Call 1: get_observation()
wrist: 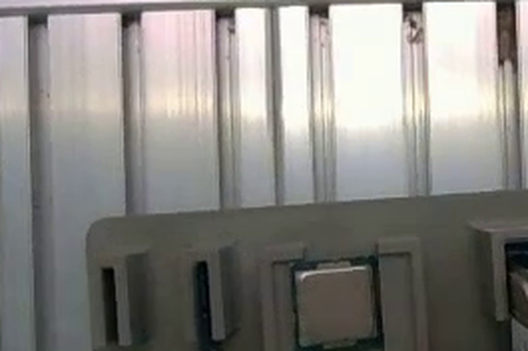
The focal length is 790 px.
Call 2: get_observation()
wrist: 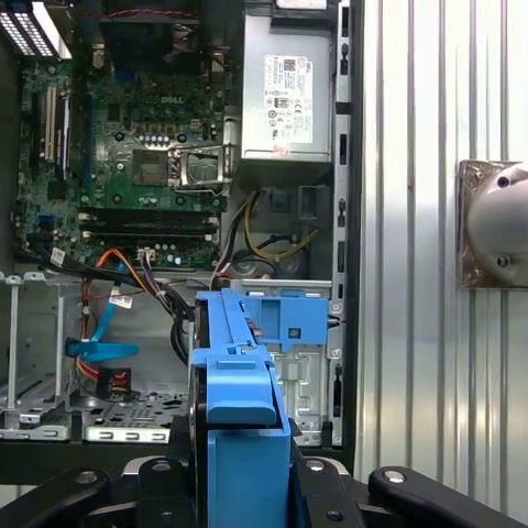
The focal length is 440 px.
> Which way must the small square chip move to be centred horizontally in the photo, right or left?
right
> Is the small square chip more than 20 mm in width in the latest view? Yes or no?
yes
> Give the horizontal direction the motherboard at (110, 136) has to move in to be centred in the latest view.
right
